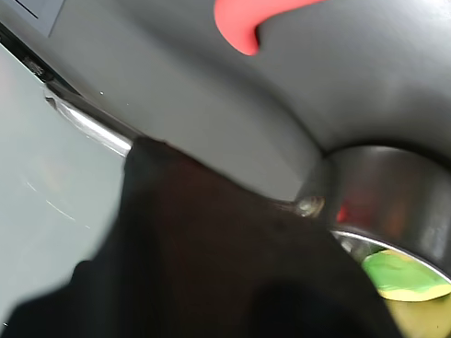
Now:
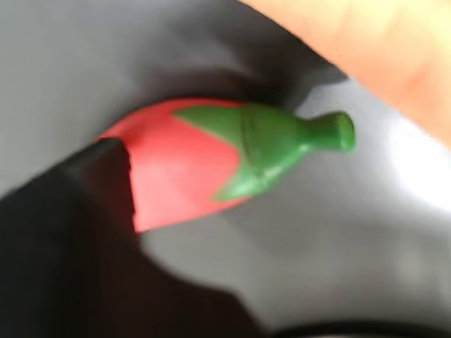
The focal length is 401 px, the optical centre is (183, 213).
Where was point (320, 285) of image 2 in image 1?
[379, 96]
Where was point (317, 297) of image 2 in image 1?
[376, 107]
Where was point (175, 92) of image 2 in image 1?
out of view
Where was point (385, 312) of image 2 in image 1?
[425, 136]
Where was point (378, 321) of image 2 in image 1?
[421, 146]
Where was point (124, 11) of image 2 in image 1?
out of view
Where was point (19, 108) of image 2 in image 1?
out of view
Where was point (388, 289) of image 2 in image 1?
[426, 110]
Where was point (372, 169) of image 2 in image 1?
[405, 5]
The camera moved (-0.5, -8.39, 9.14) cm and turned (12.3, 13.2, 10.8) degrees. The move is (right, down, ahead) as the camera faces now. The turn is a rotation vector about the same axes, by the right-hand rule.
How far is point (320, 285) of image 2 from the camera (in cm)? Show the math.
In image 1: (379, 96)
Lens distortion: too large to triangulate
Depth by eye: about 19.5 cm
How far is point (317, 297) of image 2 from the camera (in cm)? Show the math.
In image 1: (376, 107)
Lens distortion: too large to triangulate
Depth by eye: about 20.3 cm
